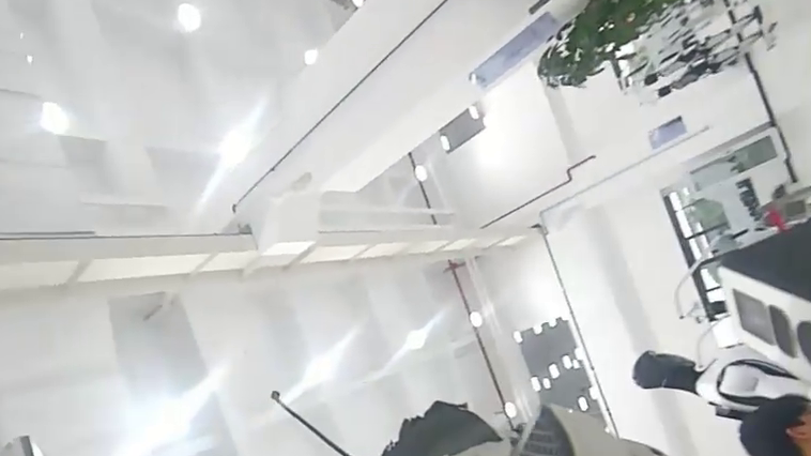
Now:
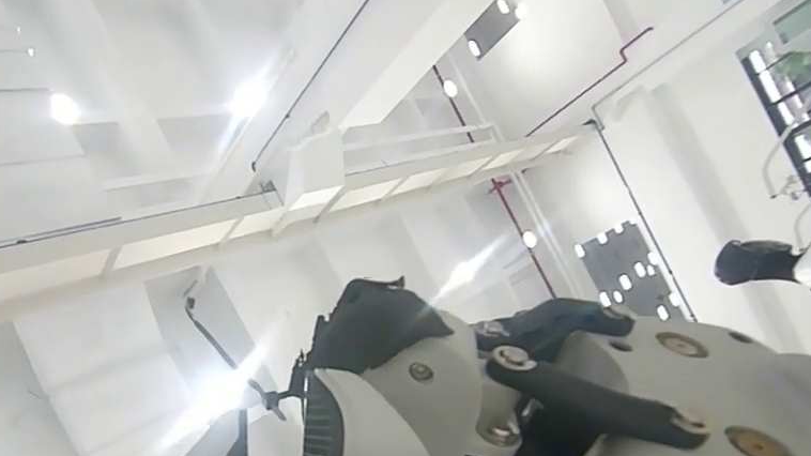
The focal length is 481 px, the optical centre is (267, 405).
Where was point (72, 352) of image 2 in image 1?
[20, 357]
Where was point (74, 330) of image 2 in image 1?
[26, 335]
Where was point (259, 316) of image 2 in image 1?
[216, 350]
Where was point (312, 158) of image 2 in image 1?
[290, 212]
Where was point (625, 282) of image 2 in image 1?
[554, 371]
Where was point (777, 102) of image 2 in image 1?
[688, 238]
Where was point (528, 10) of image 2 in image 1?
[494, 120]
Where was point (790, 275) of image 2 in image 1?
[692, 388]
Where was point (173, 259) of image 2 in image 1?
[141, 282]
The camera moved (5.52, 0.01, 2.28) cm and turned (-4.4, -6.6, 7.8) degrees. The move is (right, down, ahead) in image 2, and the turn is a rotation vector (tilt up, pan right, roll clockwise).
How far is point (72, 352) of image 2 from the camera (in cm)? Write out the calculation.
Same point in image 1: (20, 357)
Lens distortion: small
With the camera's turn undone = (20, 357) rotated by (4.4, 6.6, -7.8) degrees = (78, 352)
Disparity in x = 78 - 72 = 6 px, too small to triangulate
Depth ≈ 560.1 cm
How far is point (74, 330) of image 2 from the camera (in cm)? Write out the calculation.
Same point in image 1: (26, 335)
Lens distortion: small
With the camera's turn undone = (26, 335) rotated by (4.4, 6.6, -7.8) degrees = (80, 330)
Disparity in x = 80 - 74 = 6 px, too small to triangulate
Depth ≈ 563.0 cm
